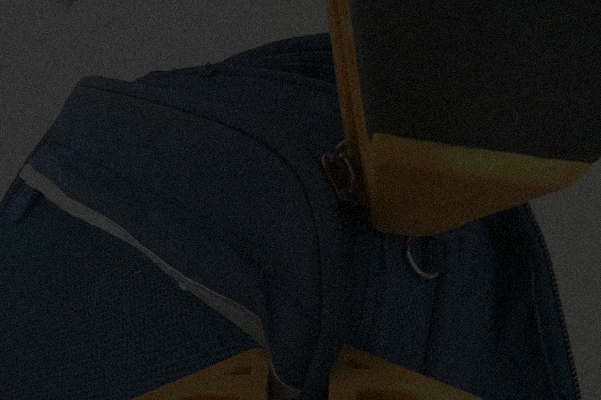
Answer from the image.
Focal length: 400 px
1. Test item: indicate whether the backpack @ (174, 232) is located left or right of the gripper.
Left.
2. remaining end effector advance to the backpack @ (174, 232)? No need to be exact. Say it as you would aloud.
Four centimetres.
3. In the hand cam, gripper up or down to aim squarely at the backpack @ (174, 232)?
Up.
